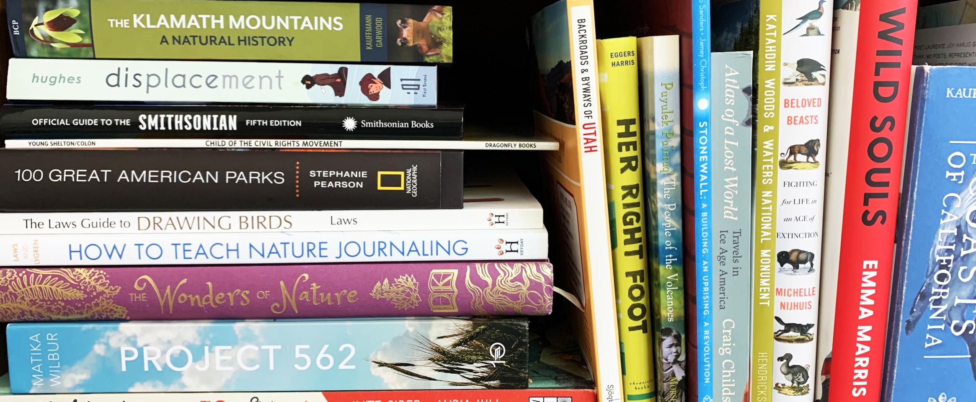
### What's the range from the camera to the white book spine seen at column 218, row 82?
37.4 cm.

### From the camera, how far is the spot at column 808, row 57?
36.0 cm.

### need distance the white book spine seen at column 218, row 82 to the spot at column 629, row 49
20.5 cm.

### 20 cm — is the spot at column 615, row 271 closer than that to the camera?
No.

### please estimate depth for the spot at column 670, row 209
36.5 cm.

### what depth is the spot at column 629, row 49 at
35.6 cm.

